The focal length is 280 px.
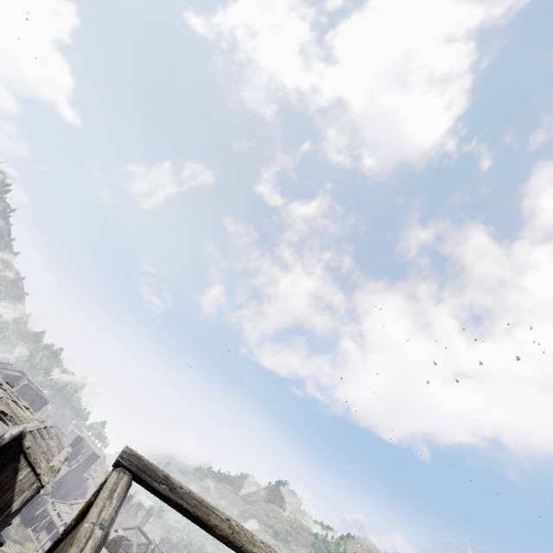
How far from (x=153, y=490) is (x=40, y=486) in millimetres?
9359

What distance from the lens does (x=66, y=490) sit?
5291 centimetres

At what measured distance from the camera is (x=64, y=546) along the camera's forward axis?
5555mm

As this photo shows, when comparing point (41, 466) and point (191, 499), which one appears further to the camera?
point (41, 466)

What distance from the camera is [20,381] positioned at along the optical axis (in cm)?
4622

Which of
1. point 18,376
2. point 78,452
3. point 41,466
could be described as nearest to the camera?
point 41,466

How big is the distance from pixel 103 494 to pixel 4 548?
1548 inches

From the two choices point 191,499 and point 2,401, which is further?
point 2,401

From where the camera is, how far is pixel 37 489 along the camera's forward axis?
36.1 feet

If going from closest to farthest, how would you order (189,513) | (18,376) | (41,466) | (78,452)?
(189,513), (41,466), (18,376), (78,452)

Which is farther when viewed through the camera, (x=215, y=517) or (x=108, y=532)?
(x=215, y=517)

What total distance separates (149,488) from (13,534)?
1678 inches

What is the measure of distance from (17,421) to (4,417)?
1.52 feet

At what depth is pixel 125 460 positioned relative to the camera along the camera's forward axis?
19.5 ft

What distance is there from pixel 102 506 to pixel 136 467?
118 centimetres

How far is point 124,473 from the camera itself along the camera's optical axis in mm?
5750

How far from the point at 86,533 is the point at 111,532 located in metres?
23.5

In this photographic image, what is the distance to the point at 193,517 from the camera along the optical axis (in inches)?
234

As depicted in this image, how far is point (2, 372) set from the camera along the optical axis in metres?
50.0

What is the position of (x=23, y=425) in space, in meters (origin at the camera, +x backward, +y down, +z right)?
(-11.52, 6.21, -10.53)

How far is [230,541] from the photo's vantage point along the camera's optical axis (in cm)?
598

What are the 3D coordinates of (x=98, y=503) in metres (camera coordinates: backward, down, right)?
(-4.84, 3.97, -3.12)

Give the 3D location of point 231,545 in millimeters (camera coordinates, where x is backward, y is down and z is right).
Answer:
(-5980, 5822, -981)
